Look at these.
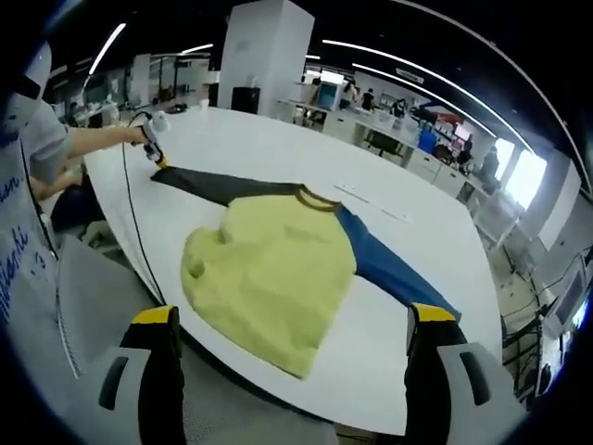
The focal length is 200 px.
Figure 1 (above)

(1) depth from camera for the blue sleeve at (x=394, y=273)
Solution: 15.0 inches
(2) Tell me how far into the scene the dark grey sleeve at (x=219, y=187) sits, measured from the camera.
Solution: 20.0 inches
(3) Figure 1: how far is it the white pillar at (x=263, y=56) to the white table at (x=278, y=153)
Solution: 100.8 inches
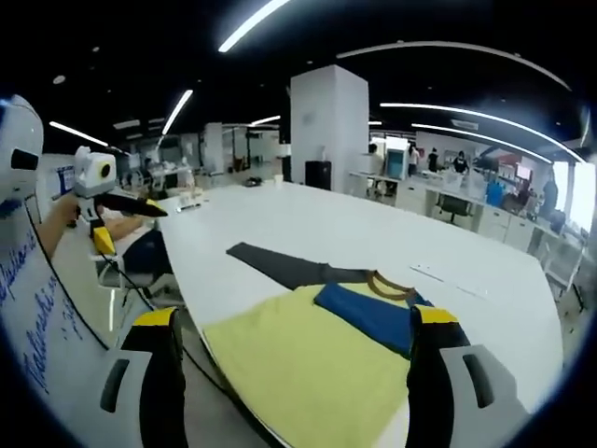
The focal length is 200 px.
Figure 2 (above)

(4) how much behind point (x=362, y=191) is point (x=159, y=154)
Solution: 65.3 inches
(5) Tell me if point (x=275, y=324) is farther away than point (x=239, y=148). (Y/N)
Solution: N
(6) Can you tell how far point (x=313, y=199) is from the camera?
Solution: 49.5 inches
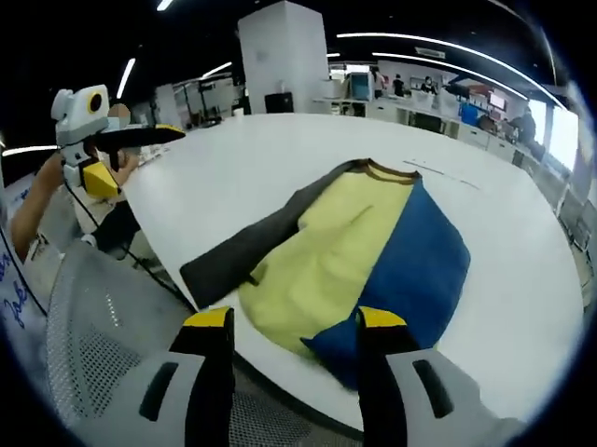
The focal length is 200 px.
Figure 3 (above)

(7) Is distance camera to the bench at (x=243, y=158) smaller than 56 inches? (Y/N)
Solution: Y
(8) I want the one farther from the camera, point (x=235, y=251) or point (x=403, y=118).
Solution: point (x=403, y=118)
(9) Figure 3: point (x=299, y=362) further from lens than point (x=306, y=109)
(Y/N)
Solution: N
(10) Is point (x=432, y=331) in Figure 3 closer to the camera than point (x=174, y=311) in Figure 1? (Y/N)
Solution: N
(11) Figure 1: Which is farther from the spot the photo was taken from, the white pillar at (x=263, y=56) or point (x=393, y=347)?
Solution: the white pillar at (x=263, y=56)
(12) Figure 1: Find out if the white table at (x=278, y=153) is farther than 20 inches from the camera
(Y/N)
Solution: Y
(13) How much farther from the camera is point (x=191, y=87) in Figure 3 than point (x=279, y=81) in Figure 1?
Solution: 92.7 inches
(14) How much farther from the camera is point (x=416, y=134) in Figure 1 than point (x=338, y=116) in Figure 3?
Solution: 34.6 inches
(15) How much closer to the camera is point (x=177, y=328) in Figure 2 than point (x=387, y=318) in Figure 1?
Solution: 8.6 inches
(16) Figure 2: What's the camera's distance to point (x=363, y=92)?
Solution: 112.1 inches
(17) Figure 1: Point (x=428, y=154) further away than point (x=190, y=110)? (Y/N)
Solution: Y
